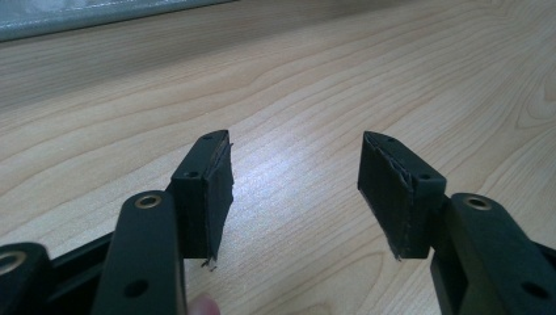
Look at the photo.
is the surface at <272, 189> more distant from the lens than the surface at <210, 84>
No.
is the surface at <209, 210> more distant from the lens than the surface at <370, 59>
No.
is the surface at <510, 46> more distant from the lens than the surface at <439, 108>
Yes.
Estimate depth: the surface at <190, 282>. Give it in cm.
11.5 cm.
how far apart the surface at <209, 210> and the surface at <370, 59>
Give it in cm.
19.4 cm.
